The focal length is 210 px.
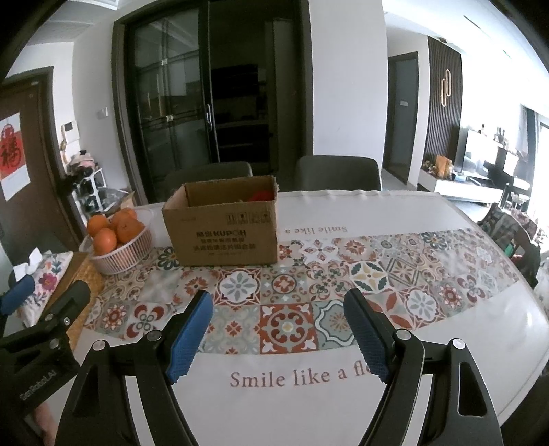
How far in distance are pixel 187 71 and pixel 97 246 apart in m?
1.488

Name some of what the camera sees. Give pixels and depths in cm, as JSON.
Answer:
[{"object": "cardboard box", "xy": [223, 237], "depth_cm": 41.0}]

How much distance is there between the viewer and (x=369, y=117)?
1.297 metres

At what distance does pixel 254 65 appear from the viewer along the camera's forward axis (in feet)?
3.985

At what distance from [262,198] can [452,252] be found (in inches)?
21.59

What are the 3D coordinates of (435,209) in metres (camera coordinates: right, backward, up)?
(0.611, -0.645, 0.103)

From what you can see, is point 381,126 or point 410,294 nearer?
point 410,294

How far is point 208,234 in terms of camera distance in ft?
1.330

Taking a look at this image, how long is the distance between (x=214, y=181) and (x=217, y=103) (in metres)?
1.267

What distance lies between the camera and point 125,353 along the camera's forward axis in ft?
0.201

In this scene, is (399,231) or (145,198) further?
(145,198)

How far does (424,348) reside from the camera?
0.199 feet

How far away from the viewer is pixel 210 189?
49.8 cm

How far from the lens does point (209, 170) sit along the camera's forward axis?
2.453 feet

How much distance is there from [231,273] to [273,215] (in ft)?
0.518

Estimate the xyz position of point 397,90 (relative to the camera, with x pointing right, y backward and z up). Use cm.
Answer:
(185.7, -229.0, 225.2)

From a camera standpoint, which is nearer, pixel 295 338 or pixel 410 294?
pixel 295 338

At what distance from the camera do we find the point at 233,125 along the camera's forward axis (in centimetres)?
146.9
